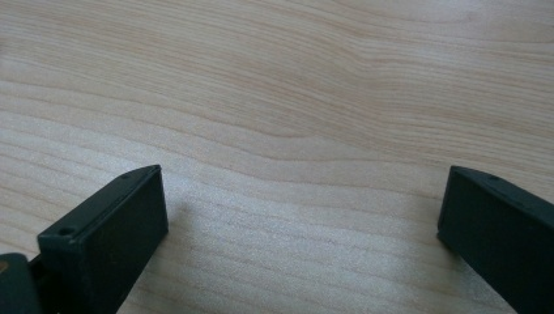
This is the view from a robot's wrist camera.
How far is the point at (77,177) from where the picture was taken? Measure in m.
The camera is 0.11 m from the point at (77,177).

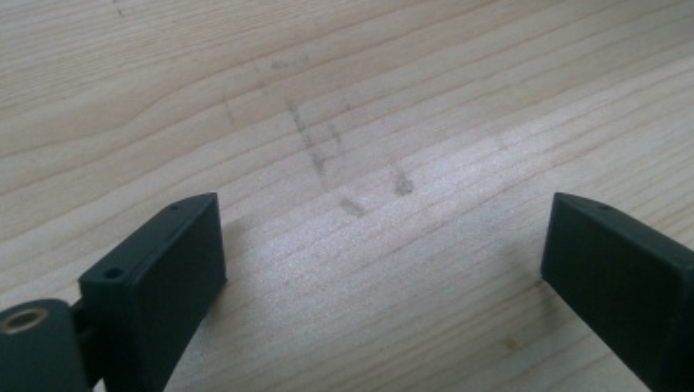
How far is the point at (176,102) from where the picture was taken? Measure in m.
The camera is 0.12 m from the point at (176,102).

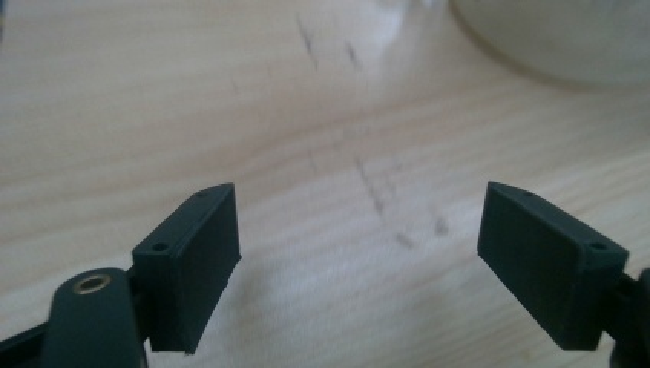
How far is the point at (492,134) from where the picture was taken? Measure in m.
The camera is 0.16 m from the point at (492,134).

